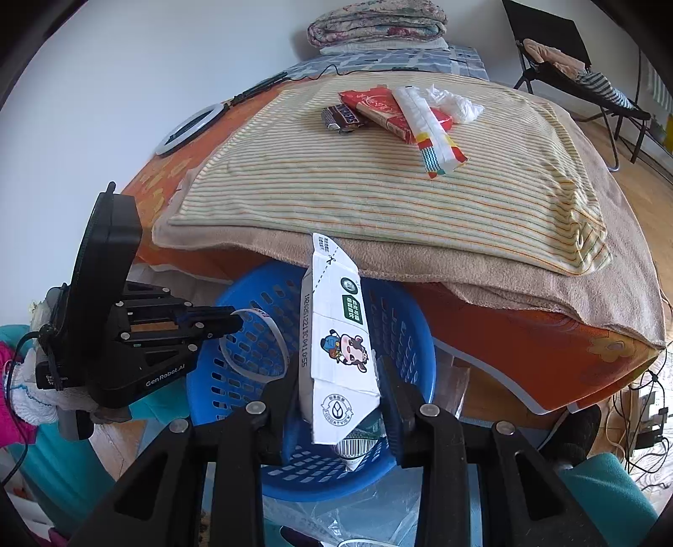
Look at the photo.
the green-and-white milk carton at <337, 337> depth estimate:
10.6 cm
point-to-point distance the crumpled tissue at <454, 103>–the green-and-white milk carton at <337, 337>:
33.5 cm
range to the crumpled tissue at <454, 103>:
24.5 cm
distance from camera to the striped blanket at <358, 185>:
23.5 cm
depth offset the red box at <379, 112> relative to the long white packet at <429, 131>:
4.8 cm
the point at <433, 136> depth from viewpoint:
20.8 cm
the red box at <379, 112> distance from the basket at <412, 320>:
25.0 cm
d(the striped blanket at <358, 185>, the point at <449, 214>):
9.2 cm
